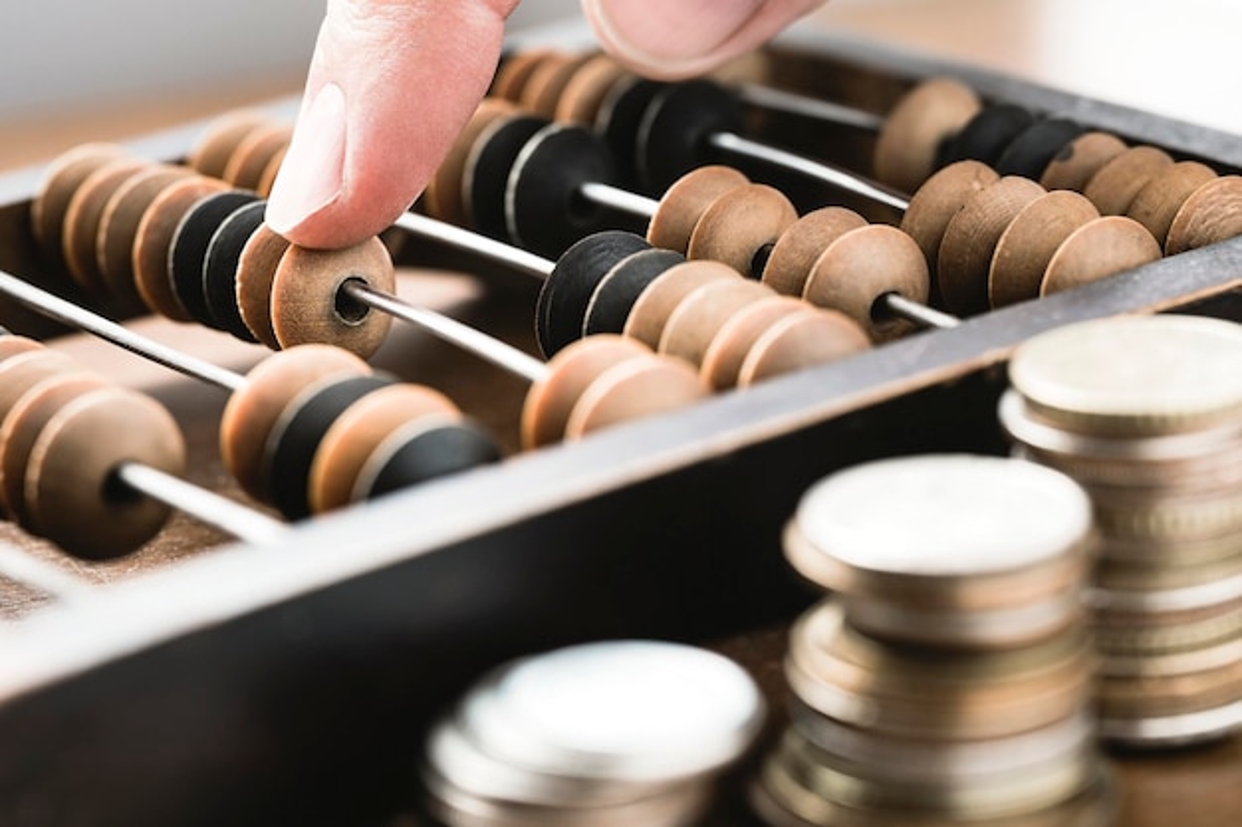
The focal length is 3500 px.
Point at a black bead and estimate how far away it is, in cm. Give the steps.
Pixel: (308, 439)
Edge pixels: (272, 504), (352, 375)
Size in pixels = √((352 - 272)² + (504 - 375)²) = 152 px
Real size ≈ 1.3 cm
Depth = focal length · real size / size in pixels = 3500 · 1.3 / 152 = 29.9 cm
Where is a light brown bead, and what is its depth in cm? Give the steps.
Pixel: (94, 471)
Edge pixels: (64, 548), (137, 393)
Size in pixels = √((137 - 64)² + (548 - 393)²) = 171 px
Real size ≈ 1.4 cm
Depth = focal length · real size / size in pixels = 3500 · 1.4 / 171 = 28.7 cm
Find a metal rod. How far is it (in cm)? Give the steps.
Pixel: (451, 332)
Edge pixels: (344, 284), (546, 373)
Size in pixels = √((546 - 344)² + (373 - 284)²) = 221 px
Real size ≈ 2.0 cm
Depth = focal length · real size / size in pixels = 3500 · 2.0 / 221 = 31.7 cm
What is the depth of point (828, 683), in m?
0.261
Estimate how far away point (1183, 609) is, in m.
0.274
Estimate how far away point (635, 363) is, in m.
0.288
